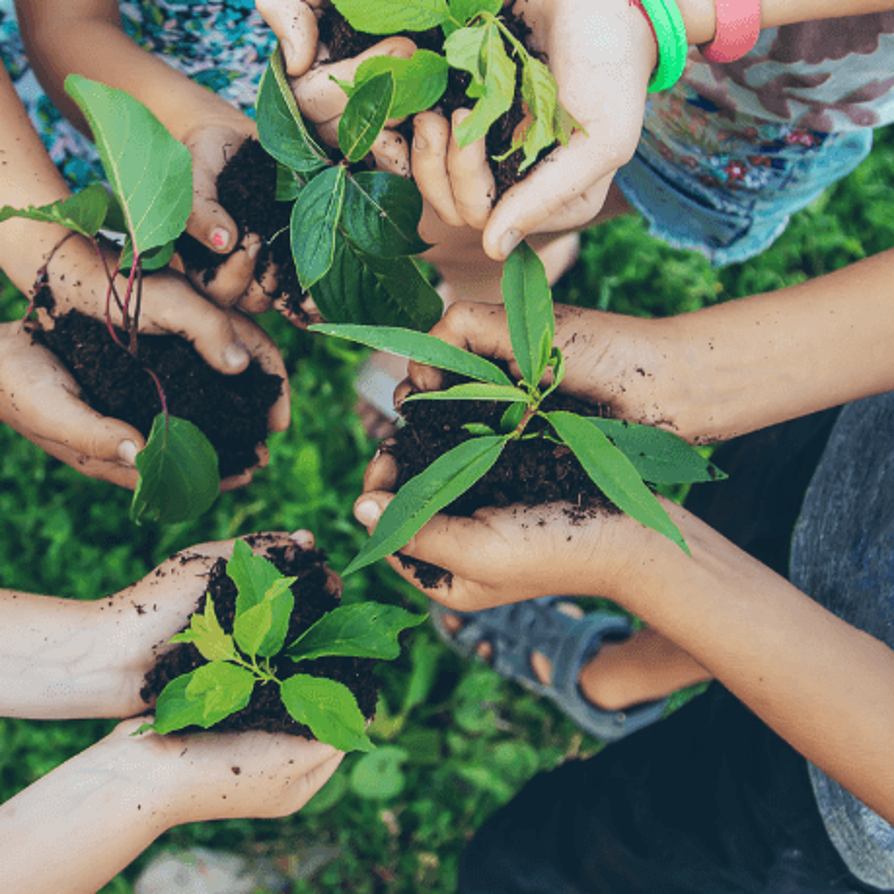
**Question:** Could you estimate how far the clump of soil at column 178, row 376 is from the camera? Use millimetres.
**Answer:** 402 mm, roughly.

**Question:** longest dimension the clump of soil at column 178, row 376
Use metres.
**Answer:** It comes to about 0.100 m.

